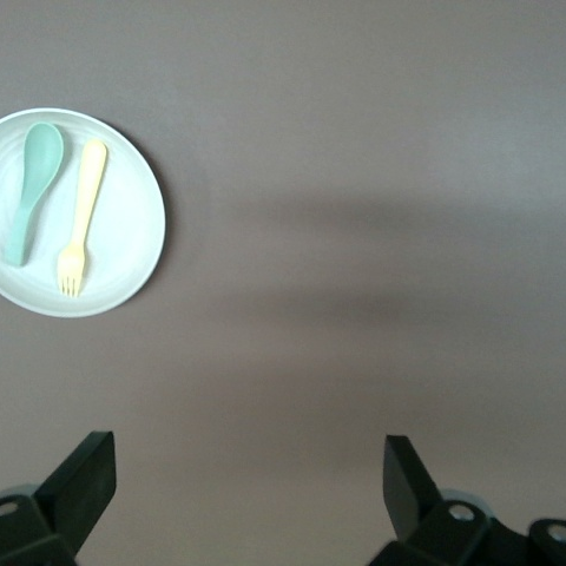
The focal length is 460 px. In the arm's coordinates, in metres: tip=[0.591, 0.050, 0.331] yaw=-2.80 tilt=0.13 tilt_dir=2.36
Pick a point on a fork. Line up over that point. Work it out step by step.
Fork: at (93, 153)
Spot straight below the gripper: (252, 283)
Error right in the image ~ -0.149 m
Error up in the image ~ 0.135 m
Image right, in the arm's axes = (cos(yaw), sin(yaw)) = (cos(-2.80), sin(-2.80)) = (-0.942, -0.335)
Image up, in the arm's axes = (-sin(yaw), cos(yaw)) = (0.335, -0.942)
Move = error right * image right + error up * image up = -0.149 * (-0.942, -0.335) + 0.135 * (0.335, -0.942) = (0.186, -0.077) m
Goal = tip + move = (0.591, 0.050) + (0.186, -0.077) = (0.777, -0.027) m
Distance to move = sqrt(0.186**2 + (-0.077)**2) = 0.201 m
Lined up before moving (within 0.02 m)? 0.201 >= 0.02, so no
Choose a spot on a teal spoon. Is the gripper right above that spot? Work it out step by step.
Teal spoon: at (44, 142)
Spot straight below the gripper: (252, 283)
Error right in the image ~ -0.192 m
Error up in the image ~ 0.146 m
Image right, in the arm's axes = (cos(yaw), sin(yaw)) = (cos(-2.80), sin(-2.80)) = (-0.942, -0.335)
Image up, in the arm's axes = (-sin(yaw), cos(yaw)) = (0.335, -0.942)
Move = error right * image right + error up * image up = -0.192 * (-0.942, -0.335) + 0.146 * (0.335, -0.942) = (0.230, -0.073) m
Goal = tip + move = (0.591, 0.050) + (0.230, -0.073) = (0.821, -0.023) m
Distance to move = sqrt(0.230**2 + (-0.073)**2) = 0.241 m
Lined up (within 0.02 m)? 0.241 >= 0.02, so no
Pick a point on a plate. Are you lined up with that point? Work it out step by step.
Plate: at (127, 226)
Spot straight below the gripper: (252, 283)
Error right in the image ~ -0.125 m
Error up in the image ~ 0.064 m
Image right, in the arm's axes = (cos(yaw), sin(yaw)) = (cos(-2.80), sin(-2.80)) = (-0.942, -0.335)
Image up, in the arm's axes = (-sin(yaw), cos(yaw)) = (0.335, -0.942)
Move = error right * image right + error up * image up = -0.125 * (-0.942, -0.335) + 0.064 * (0.335, -0.942) = (0.139, -0.018) m
Goal = tip + move = (0.591, 0.050) + (0.139, -0.018) = (0.730, 0.032) m
Distance to move = sqrt(0.139**2 + (-0.018)**2) = 0.140 m
Lined up (within 0.02 m)? 0.140 >= 0.02, so no
